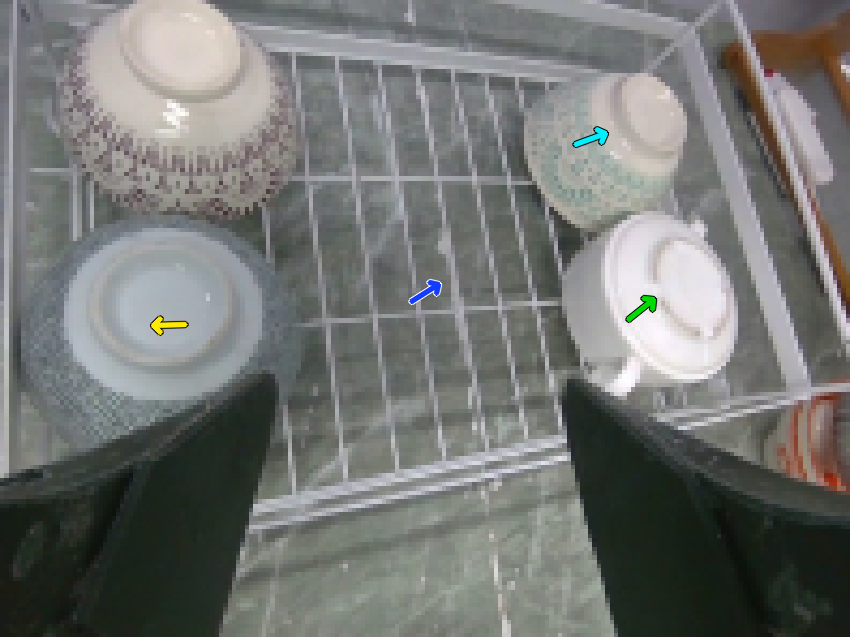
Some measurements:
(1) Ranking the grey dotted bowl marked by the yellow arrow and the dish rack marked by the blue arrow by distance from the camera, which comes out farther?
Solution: dish rack
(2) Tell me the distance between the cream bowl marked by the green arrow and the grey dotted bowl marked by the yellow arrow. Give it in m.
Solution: 0.249
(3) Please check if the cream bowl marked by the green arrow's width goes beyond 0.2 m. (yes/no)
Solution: no
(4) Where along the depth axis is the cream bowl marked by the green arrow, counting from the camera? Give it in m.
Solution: 0.290
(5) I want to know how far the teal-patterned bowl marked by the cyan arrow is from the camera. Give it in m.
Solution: 0.313
